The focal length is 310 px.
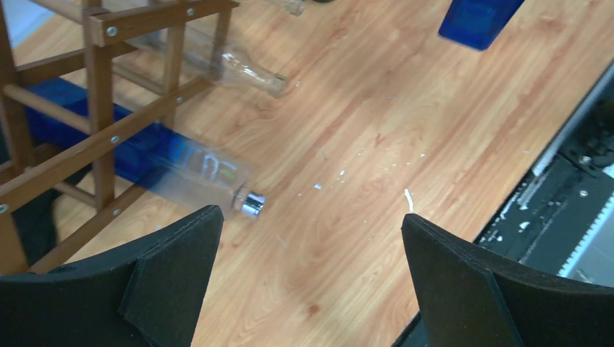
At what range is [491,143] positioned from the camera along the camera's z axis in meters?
0.480

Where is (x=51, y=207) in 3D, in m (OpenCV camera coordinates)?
(-0.358, 0.043, 0.423)

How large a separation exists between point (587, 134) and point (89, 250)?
2.495 ft

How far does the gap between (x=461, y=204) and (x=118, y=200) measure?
0.459 m

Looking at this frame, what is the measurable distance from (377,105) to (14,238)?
439mm

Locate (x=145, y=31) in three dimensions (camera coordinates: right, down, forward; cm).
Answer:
(-14.7, -12.8, 27.2)

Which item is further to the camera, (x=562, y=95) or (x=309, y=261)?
(x=562, y=95)

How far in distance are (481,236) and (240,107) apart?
0.408 meters

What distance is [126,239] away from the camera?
17.12 inches

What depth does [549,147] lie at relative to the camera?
483 millimetres

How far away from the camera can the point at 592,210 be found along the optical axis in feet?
1.536

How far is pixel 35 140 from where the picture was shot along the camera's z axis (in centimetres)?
37.2

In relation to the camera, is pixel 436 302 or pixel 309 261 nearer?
pixel 436 302

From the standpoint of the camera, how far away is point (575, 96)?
0.497 meters

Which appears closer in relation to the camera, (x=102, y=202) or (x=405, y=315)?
(x=102, y=202)

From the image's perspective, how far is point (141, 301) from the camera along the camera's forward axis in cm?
8.2

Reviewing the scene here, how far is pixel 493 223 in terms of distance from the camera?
1.523 ft

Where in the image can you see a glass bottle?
(242, 69)
